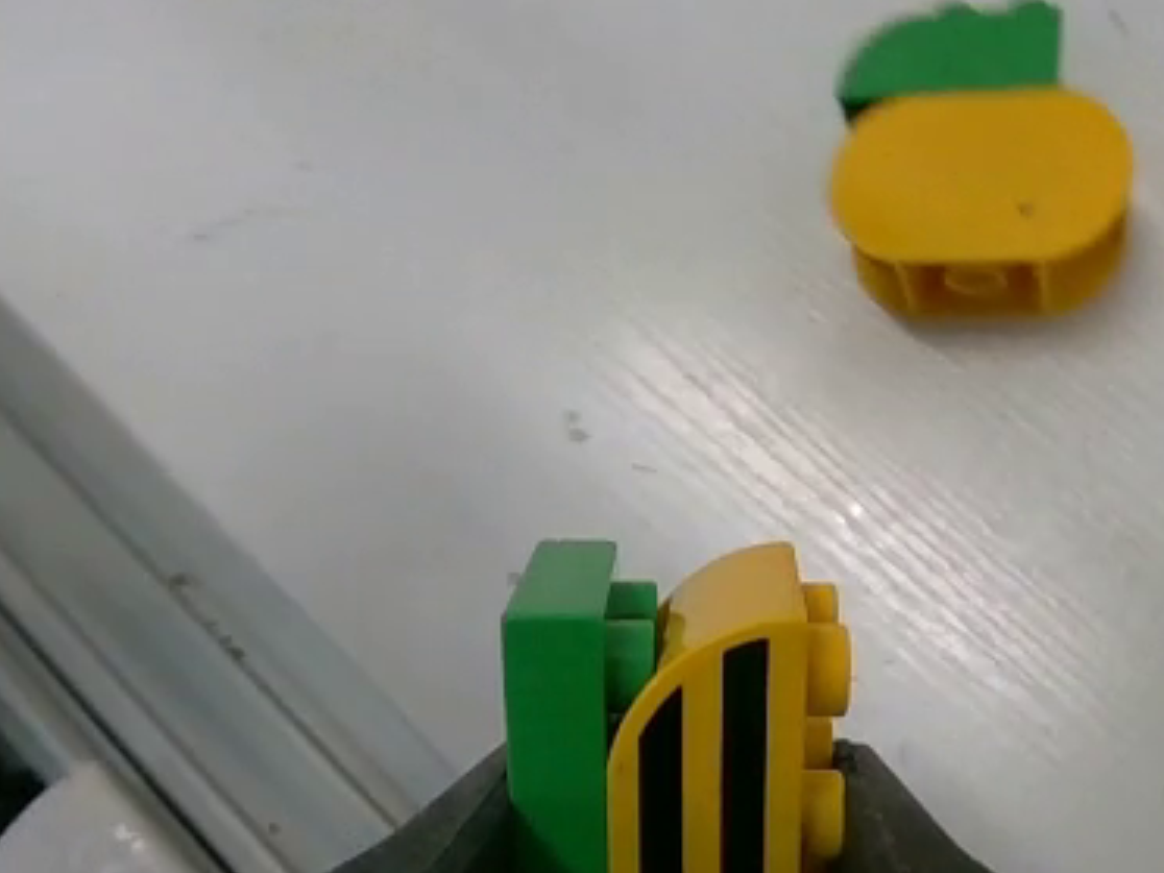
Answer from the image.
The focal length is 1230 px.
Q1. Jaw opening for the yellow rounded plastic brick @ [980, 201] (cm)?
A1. 6.0 cm

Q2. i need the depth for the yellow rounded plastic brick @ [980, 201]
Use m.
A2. 0.255 m

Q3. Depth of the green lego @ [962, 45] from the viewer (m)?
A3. 0.262 m

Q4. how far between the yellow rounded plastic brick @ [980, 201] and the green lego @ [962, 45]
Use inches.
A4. 1.5 in

